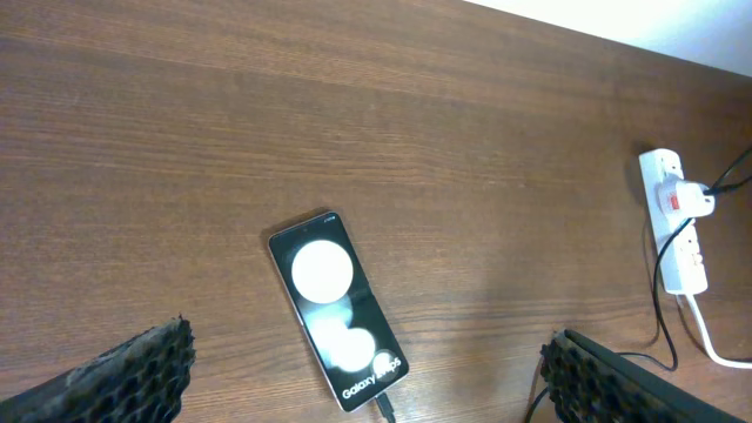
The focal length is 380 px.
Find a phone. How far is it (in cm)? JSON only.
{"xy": [341, 316], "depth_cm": 34.1}
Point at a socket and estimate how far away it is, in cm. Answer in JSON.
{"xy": [683, 268], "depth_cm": 51.4}
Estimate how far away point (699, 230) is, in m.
0.589
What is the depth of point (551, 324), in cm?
44.0
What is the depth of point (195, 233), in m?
0.318
